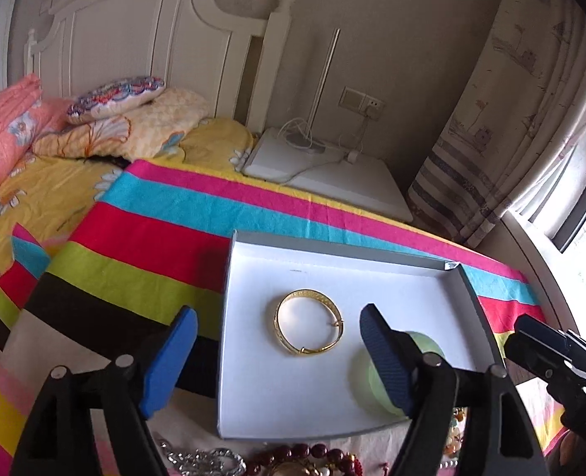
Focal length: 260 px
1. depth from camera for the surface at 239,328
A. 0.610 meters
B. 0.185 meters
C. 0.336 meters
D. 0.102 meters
B
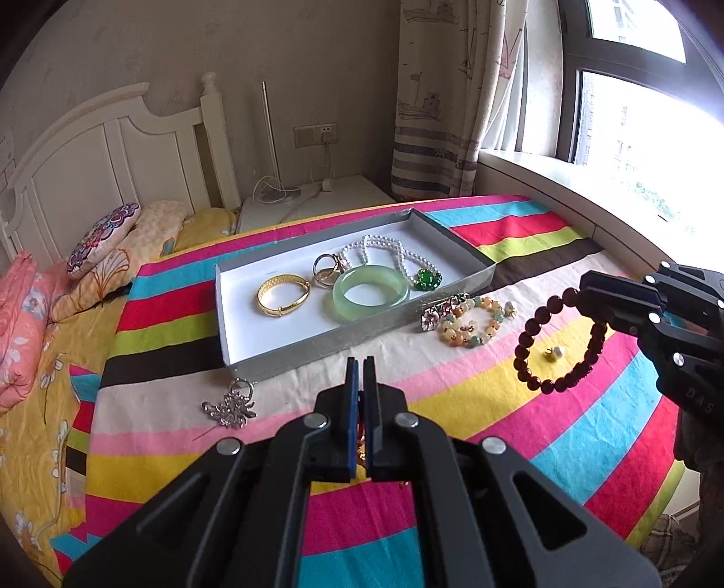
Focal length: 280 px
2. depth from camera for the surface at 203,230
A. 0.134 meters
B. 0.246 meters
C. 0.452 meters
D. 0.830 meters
D
